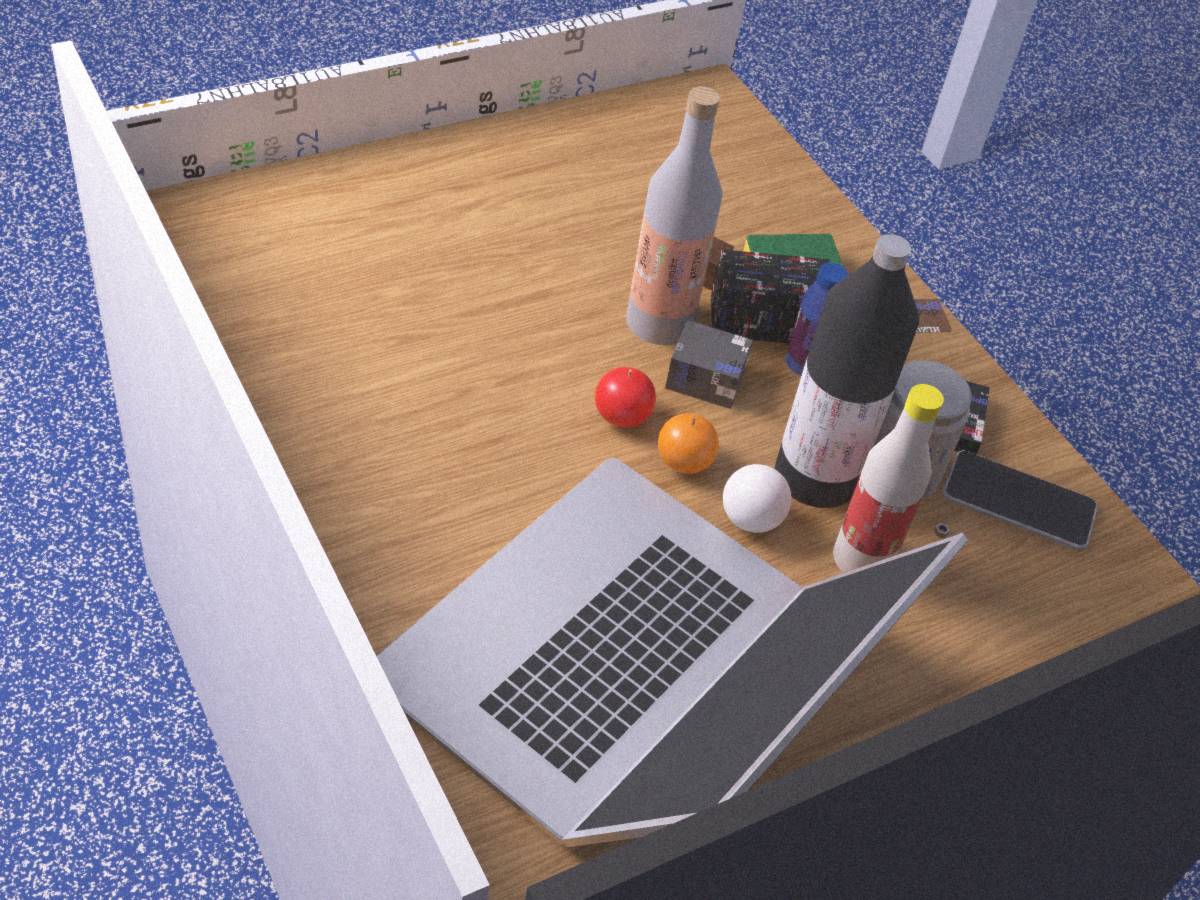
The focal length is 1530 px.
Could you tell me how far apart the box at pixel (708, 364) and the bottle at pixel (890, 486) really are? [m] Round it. 0.3
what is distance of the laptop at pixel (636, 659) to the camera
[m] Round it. 1.4
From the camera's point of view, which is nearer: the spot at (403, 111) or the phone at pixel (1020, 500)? phone at pixel (1020, 500)
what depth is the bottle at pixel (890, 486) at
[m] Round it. 1.4
